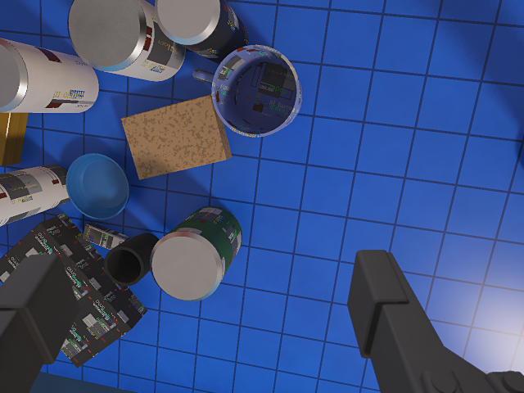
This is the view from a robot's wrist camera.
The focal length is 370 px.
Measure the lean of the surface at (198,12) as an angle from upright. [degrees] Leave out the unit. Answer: 90
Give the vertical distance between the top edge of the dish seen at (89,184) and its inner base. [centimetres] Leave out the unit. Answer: 1.8
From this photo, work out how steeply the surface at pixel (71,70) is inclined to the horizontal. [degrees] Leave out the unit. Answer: 90
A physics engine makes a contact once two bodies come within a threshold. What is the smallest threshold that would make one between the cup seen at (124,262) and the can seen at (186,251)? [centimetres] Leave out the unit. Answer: 3.1
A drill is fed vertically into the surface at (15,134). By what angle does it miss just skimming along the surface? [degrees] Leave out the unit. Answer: 0
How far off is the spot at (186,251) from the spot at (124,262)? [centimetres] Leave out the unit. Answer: 14.3
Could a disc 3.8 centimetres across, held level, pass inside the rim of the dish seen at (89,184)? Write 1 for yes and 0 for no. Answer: 1
